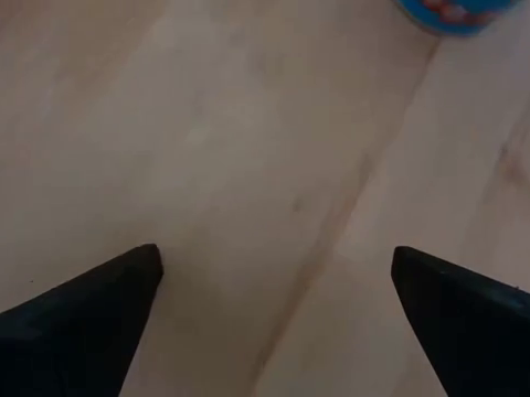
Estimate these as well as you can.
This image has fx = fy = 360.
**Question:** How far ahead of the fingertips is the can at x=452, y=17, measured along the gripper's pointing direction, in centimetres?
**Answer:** 5.5 centimetres

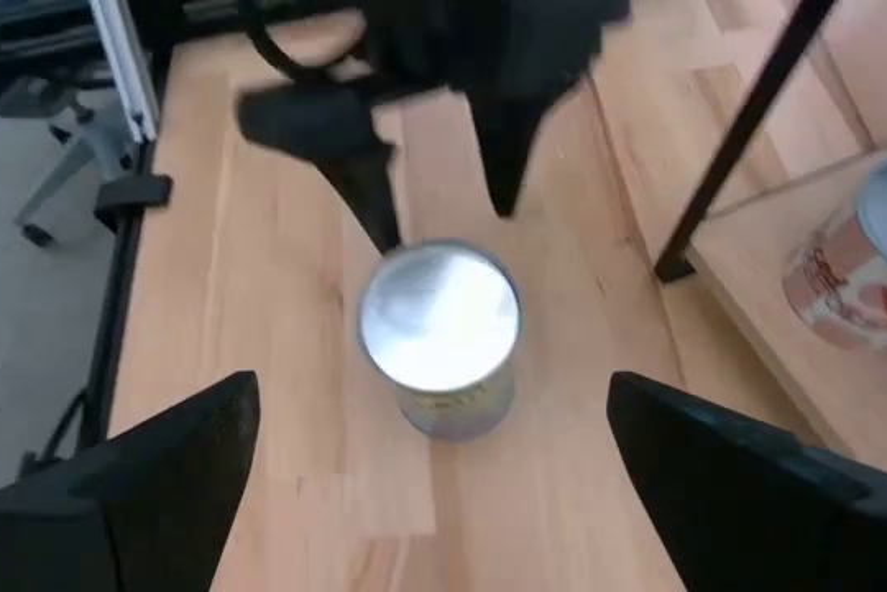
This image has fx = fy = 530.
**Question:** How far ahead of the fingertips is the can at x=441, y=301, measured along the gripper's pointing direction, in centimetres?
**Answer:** 10.8 centimetres

